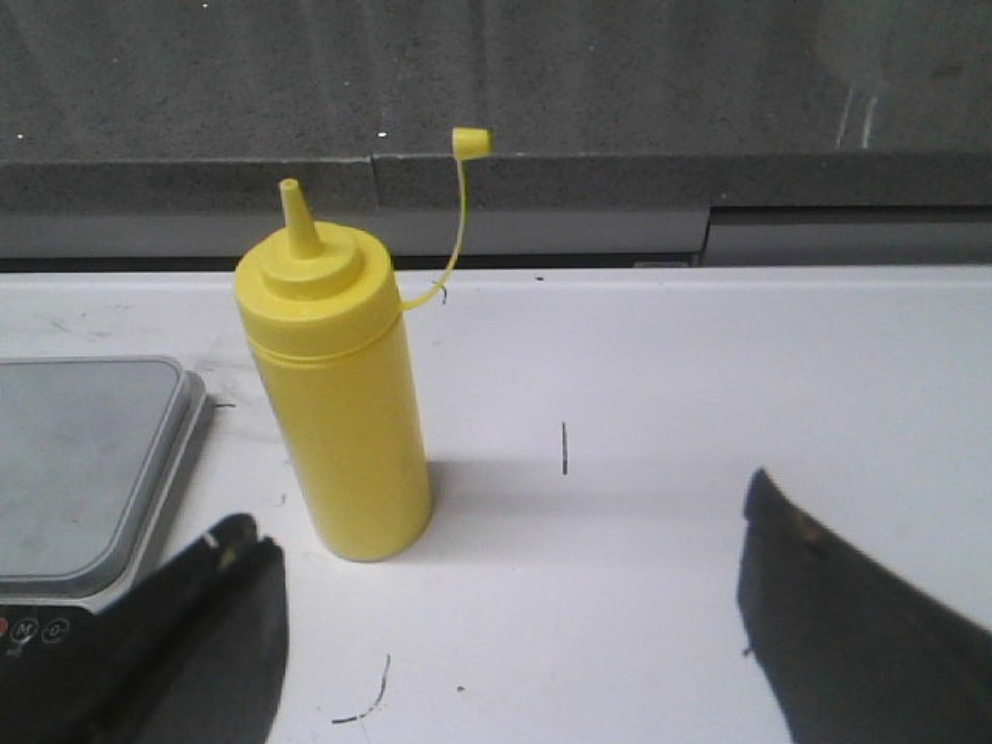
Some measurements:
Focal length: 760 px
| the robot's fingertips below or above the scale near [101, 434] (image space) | below |
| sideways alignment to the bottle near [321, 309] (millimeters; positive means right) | -66 |
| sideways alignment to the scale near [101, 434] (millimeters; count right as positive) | -211 |
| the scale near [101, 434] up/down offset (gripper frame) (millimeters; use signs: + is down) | 111 |
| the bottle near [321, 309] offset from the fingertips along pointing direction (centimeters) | 17 |
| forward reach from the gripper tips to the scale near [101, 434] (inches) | 10 |
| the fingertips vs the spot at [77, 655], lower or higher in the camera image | higher |
